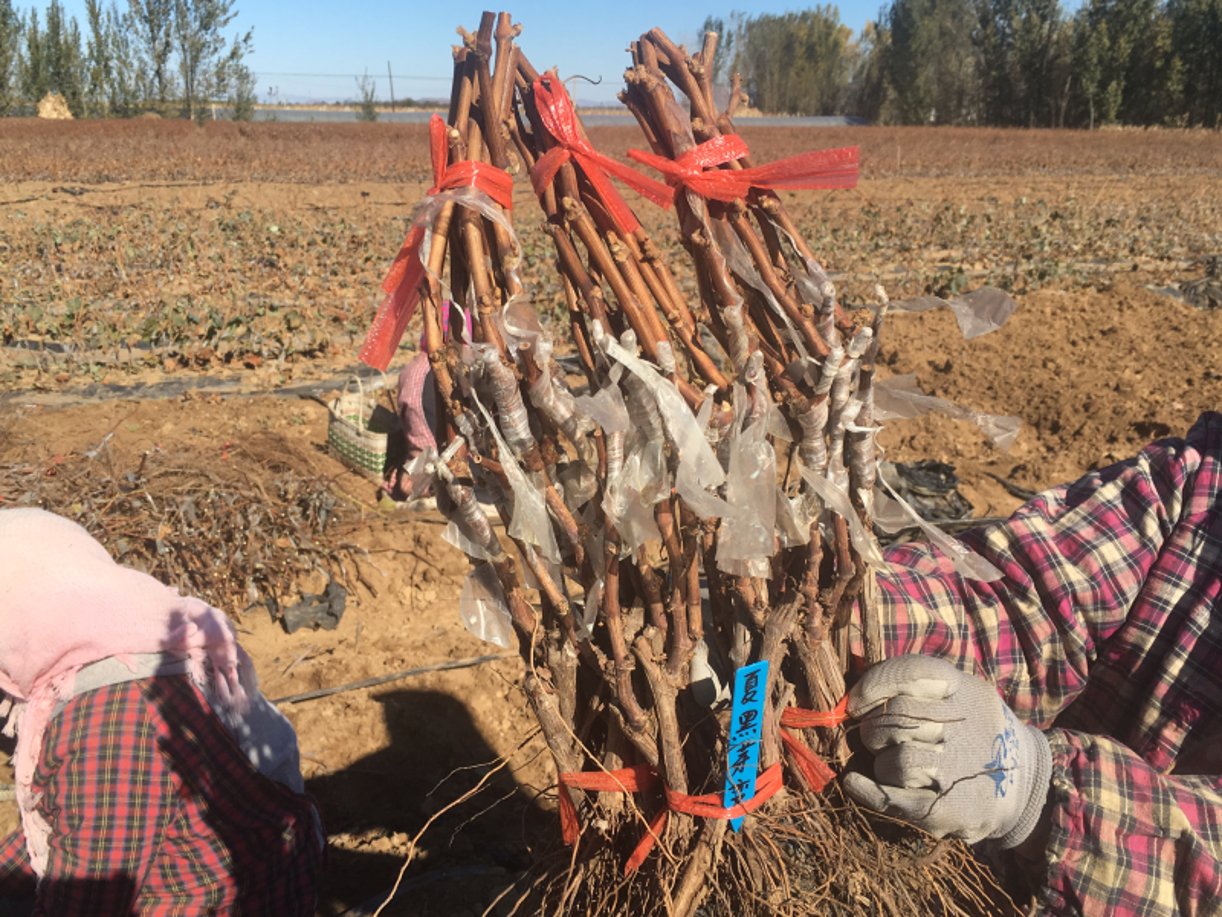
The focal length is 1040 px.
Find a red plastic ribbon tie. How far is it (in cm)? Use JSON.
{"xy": [410, 252], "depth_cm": 64.4}
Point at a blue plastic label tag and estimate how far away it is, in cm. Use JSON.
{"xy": [746, 735], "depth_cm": 65.4}
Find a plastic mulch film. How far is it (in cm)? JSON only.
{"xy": [750, 482], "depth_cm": 58.9}
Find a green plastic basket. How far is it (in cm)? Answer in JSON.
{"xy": [359, 433], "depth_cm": 212.7}
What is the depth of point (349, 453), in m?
2.172
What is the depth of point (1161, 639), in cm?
84.9
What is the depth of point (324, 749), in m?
1.437
